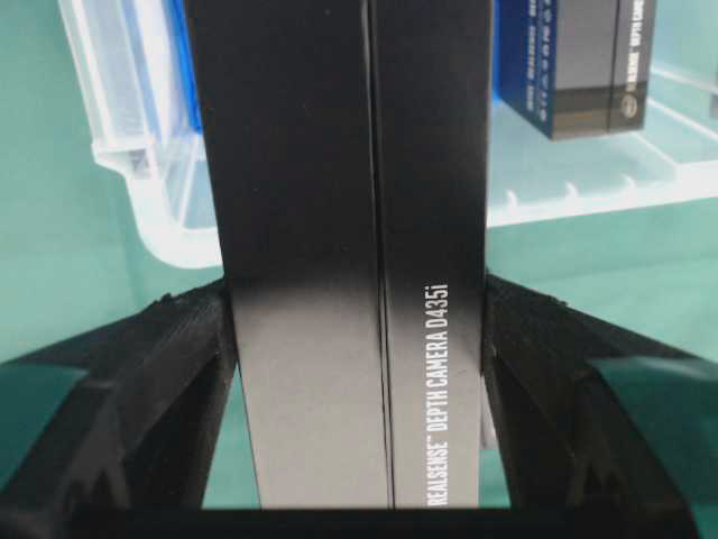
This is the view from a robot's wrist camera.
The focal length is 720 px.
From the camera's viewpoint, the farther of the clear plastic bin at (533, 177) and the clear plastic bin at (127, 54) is the clear plastic bin at (533, 177).
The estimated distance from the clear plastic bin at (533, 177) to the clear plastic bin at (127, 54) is 20.6 centimetres.
